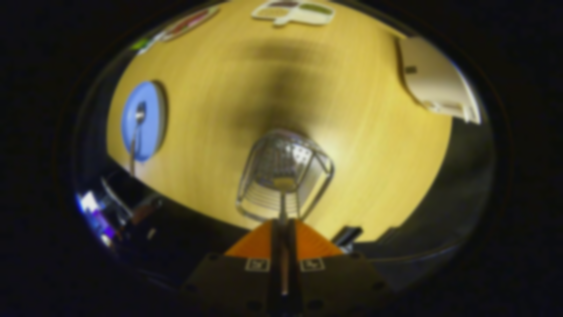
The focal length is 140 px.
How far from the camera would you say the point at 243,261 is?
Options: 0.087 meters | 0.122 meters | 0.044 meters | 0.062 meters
0.062 meters
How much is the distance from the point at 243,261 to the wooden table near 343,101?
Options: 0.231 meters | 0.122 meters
0.231 meters
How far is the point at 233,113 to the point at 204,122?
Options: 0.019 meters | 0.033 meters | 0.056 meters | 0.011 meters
0.056 meters
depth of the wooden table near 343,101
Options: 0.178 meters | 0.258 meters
0.178 meters
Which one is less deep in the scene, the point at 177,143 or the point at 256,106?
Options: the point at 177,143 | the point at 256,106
the point at 256,106
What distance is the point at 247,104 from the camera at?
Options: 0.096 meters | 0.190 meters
0.190 meters
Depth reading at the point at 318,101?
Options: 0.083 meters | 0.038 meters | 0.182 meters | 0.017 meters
0.182 meters
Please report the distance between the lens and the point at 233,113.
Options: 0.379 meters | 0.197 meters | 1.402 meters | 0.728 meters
0.197 meters
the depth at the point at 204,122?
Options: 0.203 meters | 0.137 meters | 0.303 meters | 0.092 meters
0.203 meters
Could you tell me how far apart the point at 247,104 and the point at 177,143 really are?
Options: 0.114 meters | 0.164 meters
0.164 meters
